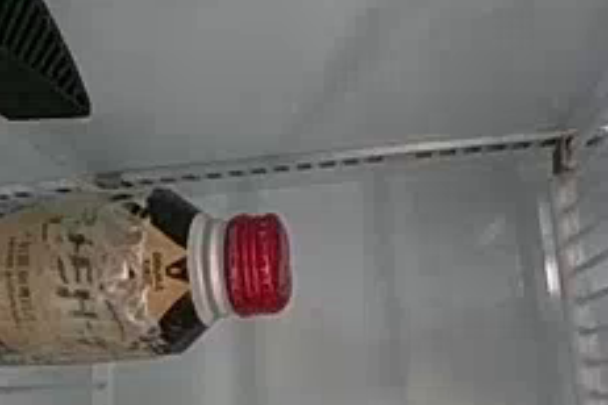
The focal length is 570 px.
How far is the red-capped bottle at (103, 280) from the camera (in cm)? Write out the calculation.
Real span ≈ 5.8 cm
Edge pixels: (98, 196), (108, 359)
Apparent span = √((108 − 98)² + (359 − 196)²) = 163 px
Depth = focal length × real span / apparent span = 570 × 5.8 / 163 = 20.3 cm
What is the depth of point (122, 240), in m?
0.192
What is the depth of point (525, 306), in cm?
34.4
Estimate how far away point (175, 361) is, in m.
0.365
